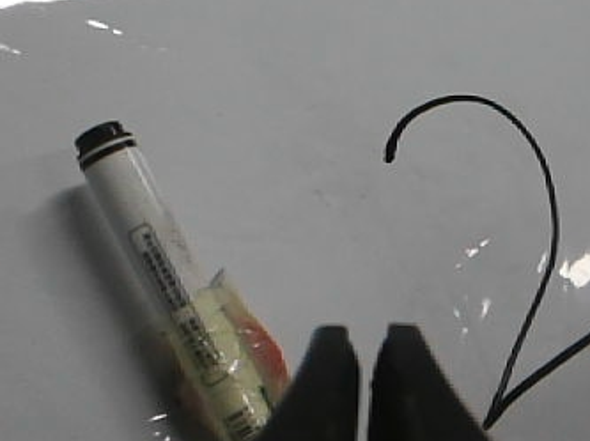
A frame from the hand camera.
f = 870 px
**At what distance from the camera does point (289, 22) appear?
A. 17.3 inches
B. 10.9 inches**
B.

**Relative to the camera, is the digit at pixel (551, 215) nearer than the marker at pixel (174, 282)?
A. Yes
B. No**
B.

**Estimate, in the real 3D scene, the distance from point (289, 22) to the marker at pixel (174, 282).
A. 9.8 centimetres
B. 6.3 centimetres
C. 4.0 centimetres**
A.

